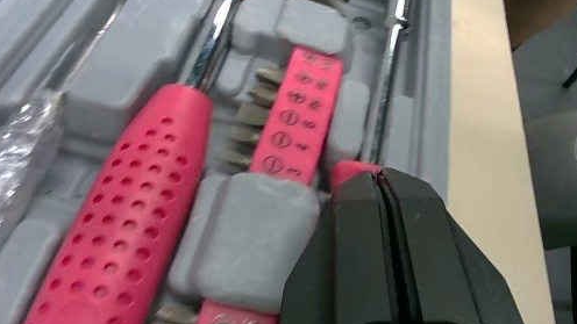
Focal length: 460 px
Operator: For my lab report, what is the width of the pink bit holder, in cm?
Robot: approx. 1.6 cm
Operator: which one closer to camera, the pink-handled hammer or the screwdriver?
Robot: the pink-handled hammer
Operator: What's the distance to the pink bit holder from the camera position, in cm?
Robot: approx. 12.1 cm
